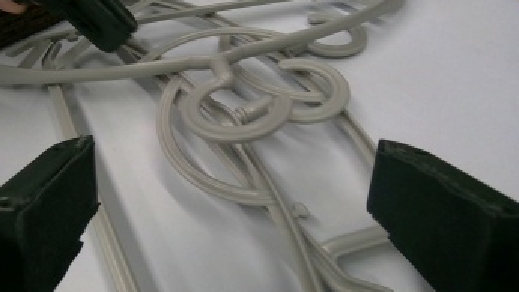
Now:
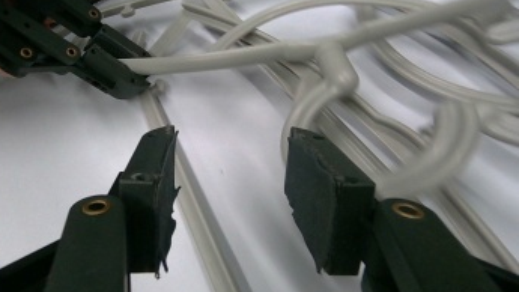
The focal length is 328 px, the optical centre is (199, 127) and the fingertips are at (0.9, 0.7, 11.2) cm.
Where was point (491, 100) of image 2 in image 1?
[294, 94]
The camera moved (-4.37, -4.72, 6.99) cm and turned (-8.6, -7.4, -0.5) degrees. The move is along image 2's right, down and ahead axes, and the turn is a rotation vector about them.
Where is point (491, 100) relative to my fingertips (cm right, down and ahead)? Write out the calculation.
In image 1: (294, 94)
Lens distortion: small
Without the rotation = (294, 94) rotated by (8.6, 7.4, 0.5) degrees = (346, 41)
Disparity in x = 346 - 491 = -145 px
Pixels from centre = 346 - 199 = 147 px
Depth = (focal length * move right - pixels from centre * move ahead) / disparity = (328 * (-4.37) - 147 * 6.99) / (-145) = (-1433.36 - 1027.53) / (-145) = -2460.89 / (-145) = 17.0 cm
Right of the camera ~ 15.3 cm
Down from the camera ~ -1.5 cm
Offset = (right, down, depth) - fingertips = (15.3, -1.5, 17.0) - (0.9, 0.7, 11.2) = (14.4, -2.2, 5.8) cm
Is that point where the fingertips would close? no
